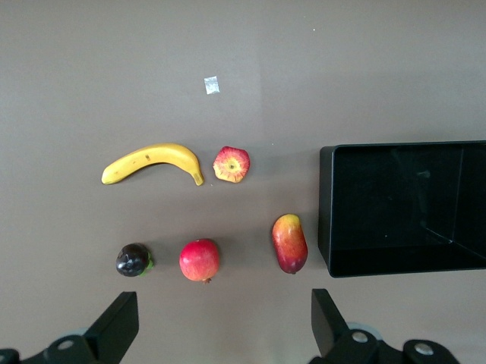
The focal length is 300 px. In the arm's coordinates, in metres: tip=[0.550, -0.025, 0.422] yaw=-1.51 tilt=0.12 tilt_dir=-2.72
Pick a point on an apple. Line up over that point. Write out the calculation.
Apple: at (231, 164)
Spot straight below the gripper: (230, 179)
Error right in the picture: about 0.003 m
Error up in the picture: about 0.027 m
Picture right, in the arm's axes = (cos(yaw), sin(yaw)) = (cos(-1.51), sin(-1.51)) = (0.061, -0.998)
Picture up, in the arm's axes = (-sin(yaw), cos(yaw)) = (0.998, 0.061)
Move = error right * picture right + error up * picture up = 0.003 * (0.061, -0.998) + 0.027 * (0.998, 0.061) = (0.027, -0.001) m
Goal = tip + move = (0.550, -0.025) + (0.027, -0.001) = (0.577, -0.026) m
Distance to move = sqrt(0.027^2 + (-0.001)^2) = 0.027 m
Lined up before the move (within 0.02 m)? 0.027 >= 0.02, so no
